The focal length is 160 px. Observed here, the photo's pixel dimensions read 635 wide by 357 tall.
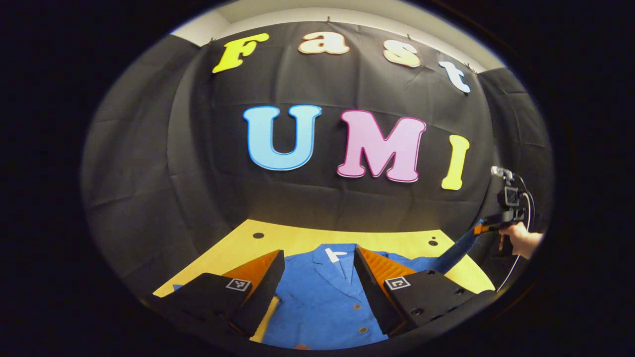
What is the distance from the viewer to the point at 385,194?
0.647m

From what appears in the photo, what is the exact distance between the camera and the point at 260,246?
59.2 centimetres

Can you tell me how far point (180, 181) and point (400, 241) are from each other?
109.4 cm

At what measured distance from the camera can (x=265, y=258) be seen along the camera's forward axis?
11.8cm

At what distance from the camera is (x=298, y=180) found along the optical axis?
0.666 m

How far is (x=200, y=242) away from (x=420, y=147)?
4.071 ft

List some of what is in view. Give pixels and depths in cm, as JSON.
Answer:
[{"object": "blue jacket", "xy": [323, 297], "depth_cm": 32.8}]

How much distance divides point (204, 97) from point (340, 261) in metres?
1.044

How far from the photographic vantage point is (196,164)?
2.107 feet

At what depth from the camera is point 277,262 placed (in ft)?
0.402

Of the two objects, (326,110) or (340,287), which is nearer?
(340,287)

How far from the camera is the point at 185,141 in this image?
56.9cm

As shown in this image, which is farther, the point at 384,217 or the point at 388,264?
the point at 384,217

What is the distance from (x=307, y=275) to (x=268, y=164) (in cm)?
50.6

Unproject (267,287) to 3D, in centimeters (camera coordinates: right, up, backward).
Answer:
(-3.5, -8.5, -8.6)

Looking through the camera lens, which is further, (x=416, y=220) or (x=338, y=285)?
(x=416, y=220)

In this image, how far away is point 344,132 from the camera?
0.579 meters

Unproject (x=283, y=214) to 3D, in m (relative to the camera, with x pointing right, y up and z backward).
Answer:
(-0.163, -0.170, -0.737)
